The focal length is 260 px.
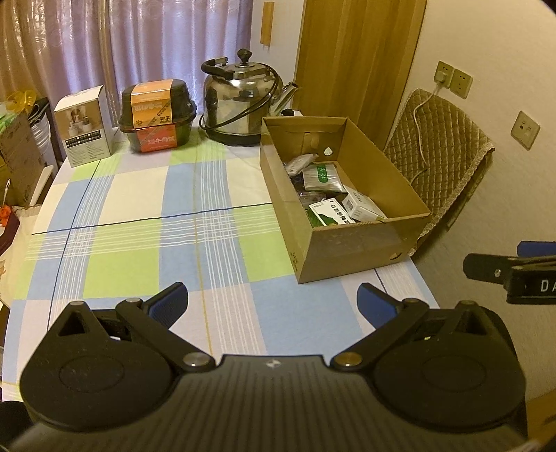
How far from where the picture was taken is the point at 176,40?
1176 millimetres

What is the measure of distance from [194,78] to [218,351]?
1571 mm

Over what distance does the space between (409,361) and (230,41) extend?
166.5cm

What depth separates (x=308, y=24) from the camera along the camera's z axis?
63.6 cm

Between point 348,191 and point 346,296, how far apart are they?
7.81 inches

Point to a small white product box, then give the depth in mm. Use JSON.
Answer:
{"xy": [87, 125], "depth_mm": 502}

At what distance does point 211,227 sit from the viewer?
1.543 feet

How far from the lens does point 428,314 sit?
0.08 metres

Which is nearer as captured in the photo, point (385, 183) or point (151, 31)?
point (385, 183)

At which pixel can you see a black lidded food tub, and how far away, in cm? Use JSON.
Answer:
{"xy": [158, 115], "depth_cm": 53.8}

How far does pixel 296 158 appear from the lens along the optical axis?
1.953 feet

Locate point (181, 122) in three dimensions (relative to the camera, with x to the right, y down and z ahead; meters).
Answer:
(-0.225, -0.246, 0.575)

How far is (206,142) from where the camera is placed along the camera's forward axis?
2.204 feet

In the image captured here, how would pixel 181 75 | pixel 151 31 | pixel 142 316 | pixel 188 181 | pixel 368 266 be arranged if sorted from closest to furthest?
pixel 142 316, pixel 368 266, pixel 188 181, pixel 151 31, pixel 181 75

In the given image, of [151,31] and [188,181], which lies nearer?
[188,181]

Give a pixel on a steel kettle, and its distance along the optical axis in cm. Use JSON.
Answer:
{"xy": [242, 101], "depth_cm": 58.4}

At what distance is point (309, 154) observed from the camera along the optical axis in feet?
1.94

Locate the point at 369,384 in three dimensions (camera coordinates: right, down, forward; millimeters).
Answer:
(23, 39, 50)

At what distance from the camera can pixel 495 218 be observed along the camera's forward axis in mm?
607

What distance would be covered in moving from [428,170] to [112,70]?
1.69 metres
